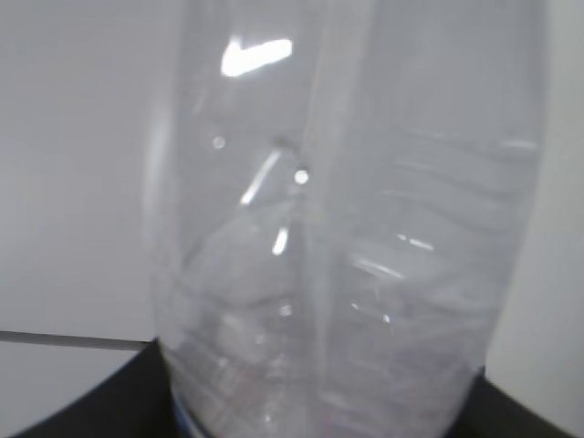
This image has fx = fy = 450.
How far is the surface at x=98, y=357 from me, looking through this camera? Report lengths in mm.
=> 362 mm.
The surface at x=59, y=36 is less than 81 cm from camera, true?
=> Yes.
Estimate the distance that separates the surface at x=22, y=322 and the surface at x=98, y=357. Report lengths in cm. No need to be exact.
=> 7 cm.
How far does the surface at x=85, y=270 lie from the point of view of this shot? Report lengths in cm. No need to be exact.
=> 35 cm.
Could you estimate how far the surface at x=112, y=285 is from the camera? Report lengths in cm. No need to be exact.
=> 36 cm.
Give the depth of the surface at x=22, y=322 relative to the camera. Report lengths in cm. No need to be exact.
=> 36 cm.
